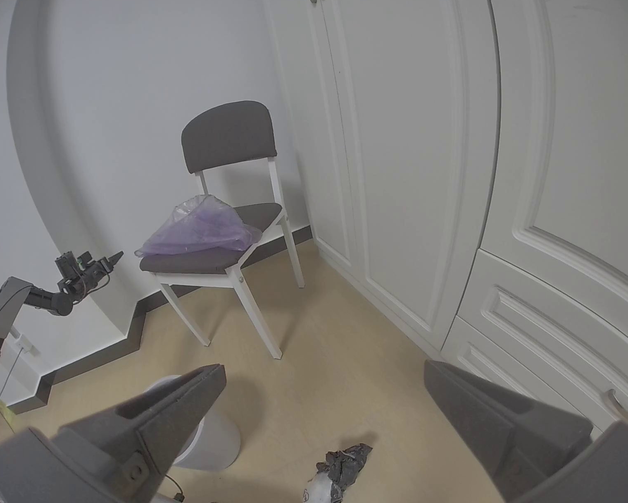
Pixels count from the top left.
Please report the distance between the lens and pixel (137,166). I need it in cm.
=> 77.0
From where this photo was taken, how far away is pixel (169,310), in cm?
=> 102.1
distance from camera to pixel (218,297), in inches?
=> 41.3
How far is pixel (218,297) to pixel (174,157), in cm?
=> 71.6
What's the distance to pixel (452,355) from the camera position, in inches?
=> 18.5
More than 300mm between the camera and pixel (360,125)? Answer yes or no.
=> Yes.
